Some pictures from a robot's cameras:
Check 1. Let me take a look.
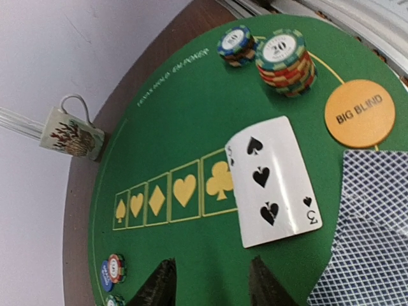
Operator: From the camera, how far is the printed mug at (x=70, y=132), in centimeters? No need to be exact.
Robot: Close to 38cm.
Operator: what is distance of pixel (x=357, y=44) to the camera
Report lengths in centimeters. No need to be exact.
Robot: Somewhere near 12cm.
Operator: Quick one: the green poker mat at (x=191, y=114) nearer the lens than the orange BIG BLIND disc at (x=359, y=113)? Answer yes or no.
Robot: no
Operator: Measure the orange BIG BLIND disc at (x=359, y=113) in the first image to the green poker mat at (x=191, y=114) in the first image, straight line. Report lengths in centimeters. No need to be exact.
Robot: They're about 17cm apart.
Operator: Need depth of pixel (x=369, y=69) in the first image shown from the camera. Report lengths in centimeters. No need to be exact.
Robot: Estimated at 11cm.
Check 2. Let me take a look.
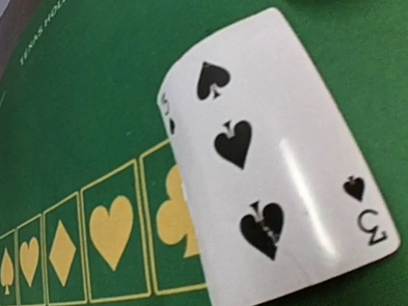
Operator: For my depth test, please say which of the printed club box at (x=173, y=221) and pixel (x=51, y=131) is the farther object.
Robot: It's pixel (x=51, y=131).
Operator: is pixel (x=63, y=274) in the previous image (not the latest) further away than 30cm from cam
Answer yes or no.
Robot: yes
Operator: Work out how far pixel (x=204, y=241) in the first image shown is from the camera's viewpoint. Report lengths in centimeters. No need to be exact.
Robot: 17cm.
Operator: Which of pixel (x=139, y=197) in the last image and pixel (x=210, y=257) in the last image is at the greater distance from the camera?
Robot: I think pixel (x=139, y=197) in the last image.
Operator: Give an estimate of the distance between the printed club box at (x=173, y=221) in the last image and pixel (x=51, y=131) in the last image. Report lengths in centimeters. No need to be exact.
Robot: Estimated: 12cm.
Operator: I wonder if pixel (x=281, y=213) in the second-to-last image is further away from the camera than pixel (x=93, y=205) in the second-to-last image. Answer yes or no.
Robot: no
